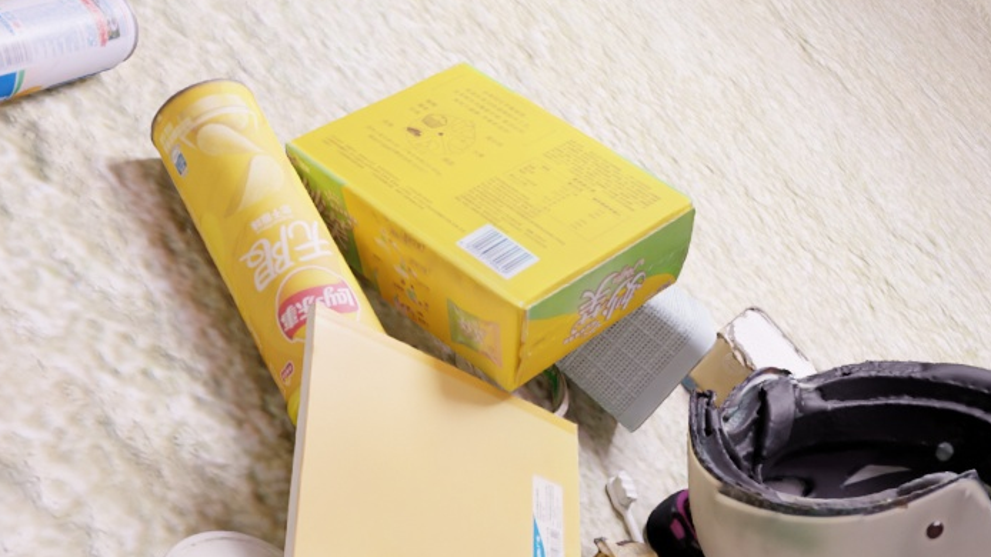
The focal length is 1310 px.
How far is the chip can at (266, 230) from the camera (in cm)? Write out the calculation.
Opposite edges: (157, 111), (299, 398)
Real size across the line of sight ≈ 18.7 cm
Apparent size = √((299 - 157)² + (398 - 111)²) = 320 px
Distance from the camera = focal length · real size / apparent size = 1310 · 18.7 / 320 = 76.6 cm
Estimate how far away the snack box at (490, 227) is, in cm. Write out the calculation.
Opposite edges: (353, 111), (622, 318)
Real size across the line of sight ≈ 21.2 cm
Apparent size = √((622 - 353)² + (318 - 111)²) = 339 px
Distance from the camera = focal length · real size / apparent size = 1310 · 21.2 / 339 = 81.9 cm
